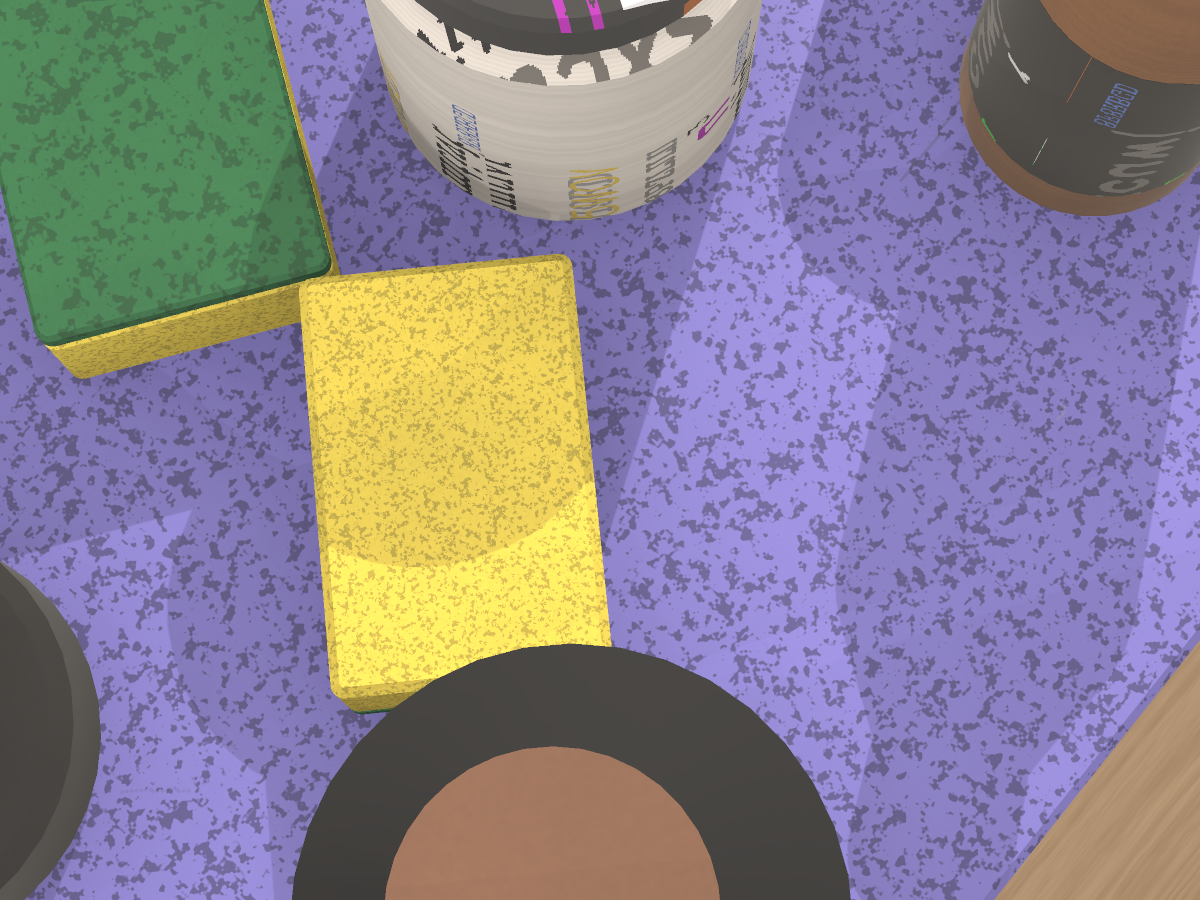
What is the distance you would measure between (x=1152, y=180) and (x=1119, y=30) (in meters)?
0.081

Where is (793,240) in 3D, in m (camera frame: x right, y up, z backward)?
(0.043, 0.046, -0.543)

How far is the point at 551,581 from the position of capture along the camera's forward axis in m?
0.489

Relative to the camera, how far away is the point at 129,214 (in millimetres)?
506

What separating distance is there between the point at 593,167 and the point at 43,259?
11.4cm

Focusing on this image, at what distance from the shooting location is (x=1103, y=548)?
0.529 metres

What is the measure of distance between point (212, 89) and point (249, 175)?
20 millimetres

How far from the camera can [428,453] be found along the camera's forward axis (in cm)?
49.5

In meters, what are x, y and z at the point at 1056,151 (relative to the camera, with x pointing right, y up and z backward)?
(0.095, 0.062, -0.511)

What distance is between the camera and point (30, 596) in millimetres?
496

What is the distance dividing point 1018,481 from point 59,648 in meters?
0.205

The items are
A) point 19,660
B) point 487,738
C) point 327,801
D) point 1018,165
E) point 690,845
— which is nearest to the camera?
point 690,845

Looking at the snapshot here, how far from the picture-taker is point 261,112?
51.0 cm

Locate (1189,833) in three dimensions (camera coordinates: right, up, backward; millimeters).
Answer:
(296, -193, -1235)

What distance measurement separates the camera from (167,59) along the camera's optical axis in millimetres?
513

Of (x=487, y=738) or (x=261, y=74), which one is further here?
(x=261, y=74)

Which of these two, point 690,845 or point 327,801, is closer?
point 690,845

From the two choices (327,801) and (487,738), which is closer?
(487,738)

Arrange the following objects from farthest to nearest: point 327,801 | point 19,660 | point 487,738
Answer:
point 19,660, point 327,801, point 487,738

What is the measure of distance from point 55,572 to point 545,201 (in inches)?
5.20

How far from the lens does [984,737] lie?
52.1cm

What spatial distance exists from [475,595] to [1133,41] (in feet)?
0.541

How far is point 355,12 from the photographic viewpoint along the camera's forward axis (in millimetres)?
553
